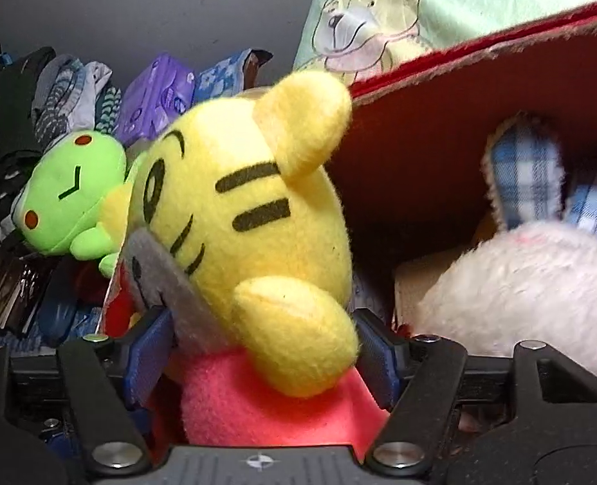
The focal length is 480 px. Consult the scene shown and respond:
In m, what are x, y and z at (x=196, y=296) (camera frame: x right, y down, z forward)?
(-0.031, 0.017, 0.144)

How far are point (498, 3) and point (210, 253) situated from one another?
1.057 ft

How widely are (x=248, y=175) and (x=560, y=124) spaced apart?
121 millimetres

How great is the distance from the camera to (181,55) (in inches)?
28.00

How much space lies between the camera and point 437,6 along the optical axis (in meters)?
0.347

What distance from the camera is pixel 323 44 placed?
0.447 m

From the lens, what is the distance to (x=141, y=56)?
727 mm

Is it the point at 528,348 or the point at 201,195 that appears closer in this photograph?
the point at 528,348

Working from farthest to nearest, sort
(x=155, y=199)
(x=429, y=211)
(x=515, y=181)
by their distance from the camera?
(x=429, y=211) > (x=515, y=181) > (x=155, y=199)

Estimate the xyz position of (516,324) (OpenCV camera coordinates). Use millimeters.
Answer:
(59, 23, 119)

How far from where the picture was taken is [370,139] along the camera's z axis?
0.629 feet

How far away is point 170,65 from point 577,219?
1.791ft

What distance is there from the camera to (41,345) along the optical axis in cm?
57.7

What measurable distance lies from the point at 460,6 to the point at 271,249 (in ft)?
1.038

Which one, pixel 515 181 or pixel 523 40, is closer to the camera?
pixel 523 40

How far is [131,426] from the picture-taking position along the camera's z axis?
0.065 meters

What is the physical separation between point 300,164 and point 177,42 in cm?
65.3

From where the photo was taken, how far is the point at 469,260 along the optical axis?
0.474 ft

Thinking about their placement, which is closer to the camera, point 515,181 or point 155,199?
point 155,199

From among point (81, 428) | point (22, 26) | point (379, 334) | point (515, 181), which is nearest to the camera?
point (81, 428)

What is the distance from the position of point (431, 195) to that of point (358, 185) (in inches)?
1.37

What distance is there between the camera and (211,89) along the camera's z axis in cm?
57.6

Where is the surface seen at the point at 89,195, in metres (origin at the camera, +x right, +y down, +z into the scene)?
(-0.198, -0.043, 0.424)
